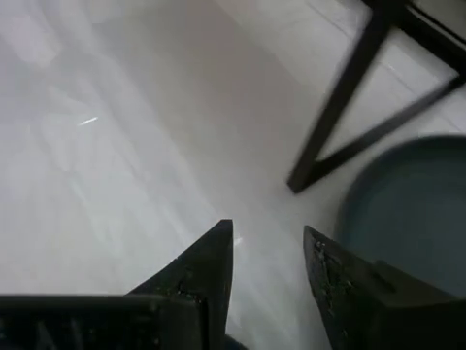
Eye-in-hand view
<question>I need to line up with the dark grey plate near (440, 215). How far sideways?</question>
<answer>Right: 117 millimeters</answer>
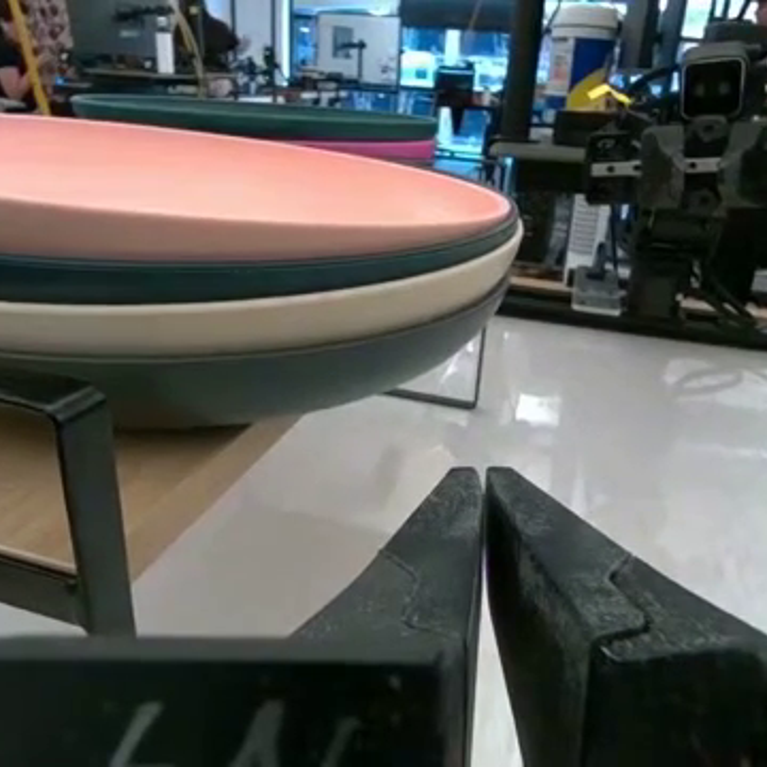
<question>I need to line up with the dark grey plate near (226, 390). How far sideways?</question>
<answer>Left: 48 millimeters</answer>
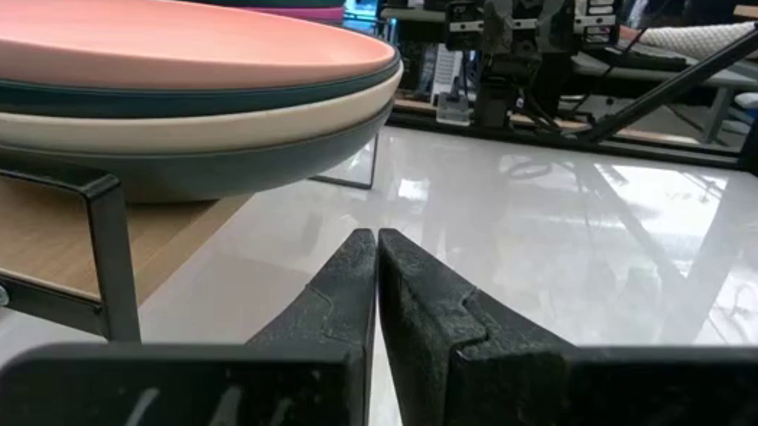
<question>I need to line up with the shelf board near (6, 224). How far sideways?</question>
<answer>Left: 105 millimeters</answer>
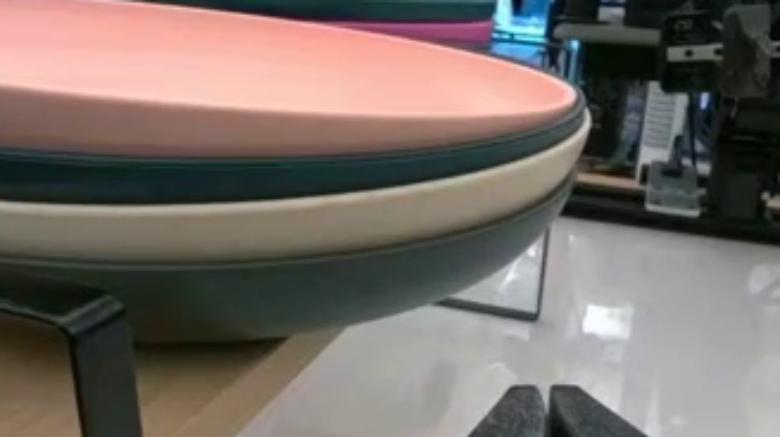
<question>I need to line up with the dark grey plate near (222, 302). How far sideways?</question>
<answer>Left: 54 millimeters</answer>
